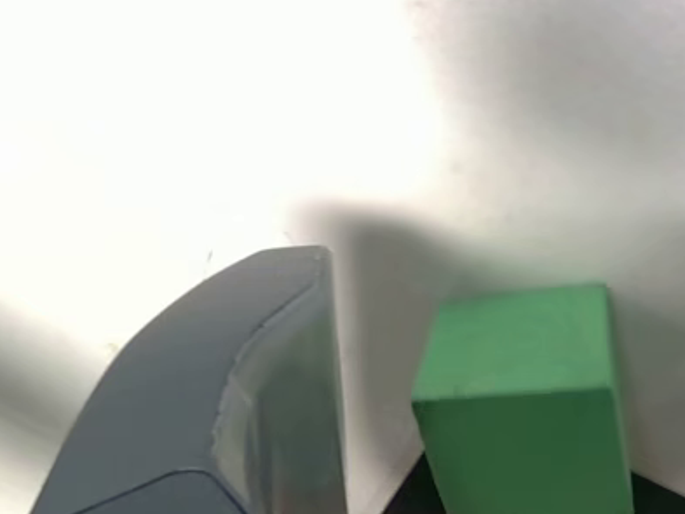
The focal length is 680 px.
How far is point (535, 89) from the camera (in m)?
0.140
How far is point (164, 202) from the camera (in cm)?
18.4
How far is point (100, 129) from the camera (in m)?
0.177
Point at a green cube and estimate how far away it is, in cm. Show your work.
Pixel: (515, 389)
Edge pixels: (421, 426), (620, 404)
Size in the image = √((620 − 421)² + (426 − 404)²) = 200 px
True size ≈ 3.9 cm
Distance from the camera = focal length × true size ÷ size in the image = 680 × 3.9 ÷ 200 = 13.3 cm
